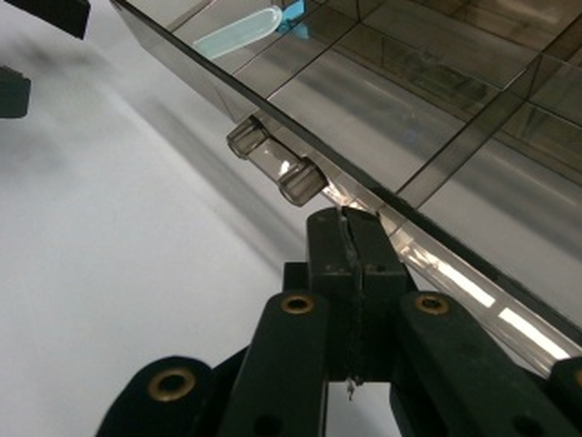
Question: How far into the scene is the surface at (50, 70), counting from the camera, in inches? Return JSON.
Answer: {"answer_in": 9.7}

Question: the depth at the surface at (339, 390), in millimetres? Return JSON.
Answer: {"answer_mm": 116}

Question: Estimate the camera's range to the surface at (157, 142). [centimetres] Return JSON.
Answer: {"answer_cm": 19.4}

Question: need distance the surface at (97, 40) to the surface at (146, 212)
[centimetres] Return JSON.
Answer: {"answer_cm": 14.9}

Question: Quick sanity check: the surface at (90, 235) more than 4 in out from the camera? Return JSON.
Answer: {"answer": true}

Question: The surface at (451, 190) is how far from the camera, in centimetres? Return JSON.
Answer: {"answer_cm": 14.9}

